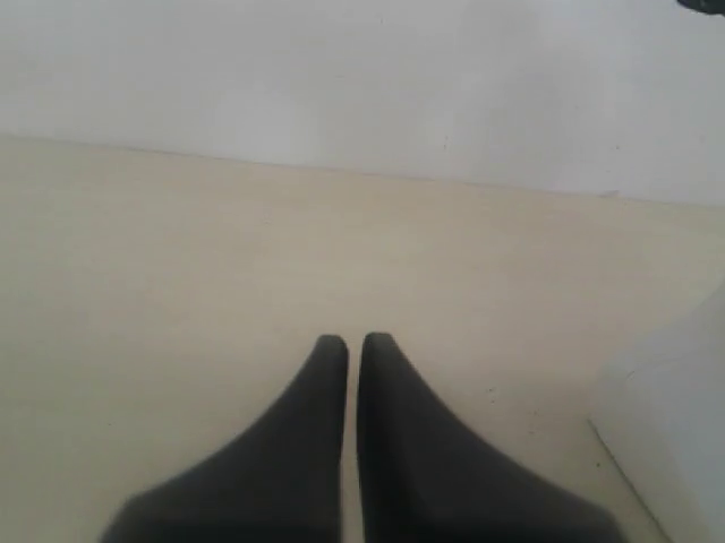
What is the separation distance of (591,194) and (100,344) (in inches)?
23.00

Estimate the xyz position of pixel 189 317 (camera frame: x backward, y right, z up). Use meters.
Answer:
(-0.420, -0.130, -0.054)

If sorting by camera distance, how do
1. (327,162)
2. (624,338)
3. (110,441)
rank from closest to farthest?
(110,441) < (624,338) < (327,162)

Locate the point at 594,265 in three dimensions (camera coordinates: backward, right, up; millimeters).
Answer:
(-549, 228, -19)

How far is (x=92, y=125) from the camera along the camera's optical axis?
59.7cm

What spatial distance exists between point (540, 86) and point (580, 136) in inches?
3.34

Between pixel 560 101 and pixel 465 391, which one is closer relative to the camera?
pixel 465 391

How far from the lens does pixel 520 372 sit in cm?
40.4

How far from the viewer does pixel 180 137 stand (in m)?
0.614

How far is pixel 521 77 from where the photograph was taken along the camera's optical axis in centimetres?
61.5

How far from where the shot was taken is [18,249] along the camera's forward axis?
47.4cm

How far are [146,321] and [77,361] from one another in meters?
0.054

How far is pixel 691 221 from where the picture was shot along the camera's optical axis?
2.251ft

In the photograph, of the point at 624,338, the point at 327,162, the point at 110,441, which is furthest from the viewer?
the point at 327,162

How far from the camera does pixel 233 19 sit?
55.0 cm

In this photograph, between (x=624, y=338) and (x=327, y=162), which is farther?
(x=327, y=162)

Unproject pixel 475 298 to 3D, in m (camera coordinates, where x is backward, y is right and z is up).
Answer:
(-0.476, 0.097, -0.045)

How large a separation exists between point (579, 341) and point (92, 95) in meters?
0.529

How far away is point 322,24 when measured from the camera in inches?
22.10

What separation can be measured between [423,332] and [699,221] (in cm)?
45.9

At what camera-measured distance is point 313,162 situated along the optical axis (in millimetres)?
627

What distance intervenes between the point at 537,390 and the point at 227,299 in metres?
0.242

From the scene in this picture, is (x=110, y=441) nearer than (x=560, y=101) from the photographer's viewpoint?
Yes
